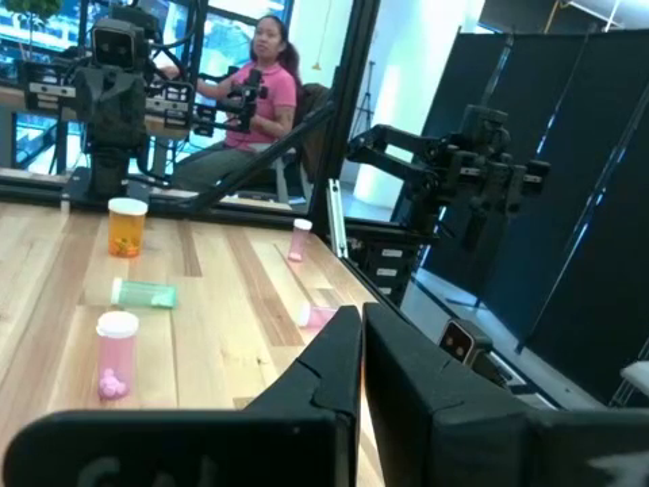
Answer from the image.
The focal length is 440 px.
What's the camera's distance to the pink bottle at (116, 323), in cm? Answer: 31.4
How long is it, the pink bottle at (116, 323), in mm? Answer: 67
